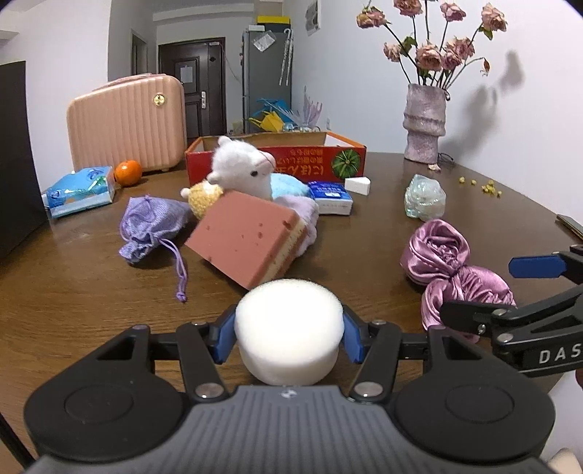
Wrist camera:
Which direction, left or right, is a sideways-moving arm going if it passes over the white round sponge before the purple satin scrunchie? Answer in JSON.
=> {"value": "right"}
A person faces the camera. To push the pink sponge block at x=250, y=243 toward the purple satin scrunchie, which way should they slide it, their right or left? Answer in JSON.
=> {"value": "left"}
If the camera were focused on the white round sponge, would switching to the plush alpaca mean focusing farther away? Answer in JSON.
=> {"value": "yes"}
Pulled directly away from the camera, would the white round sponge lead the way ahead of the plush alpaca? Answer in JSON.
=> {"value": "no"}
